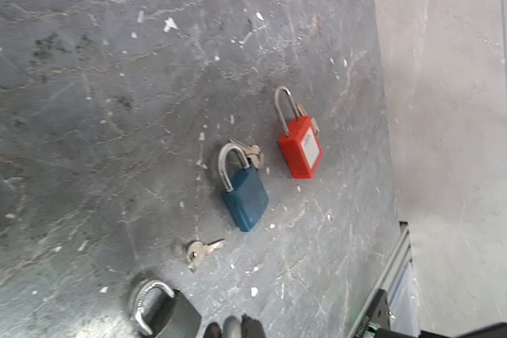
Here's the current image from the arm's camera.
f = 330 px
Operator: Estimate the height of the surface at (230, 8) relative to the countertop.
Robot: around 0.0 cm
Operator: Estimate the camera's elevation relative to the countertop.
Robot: around 16.6 cm
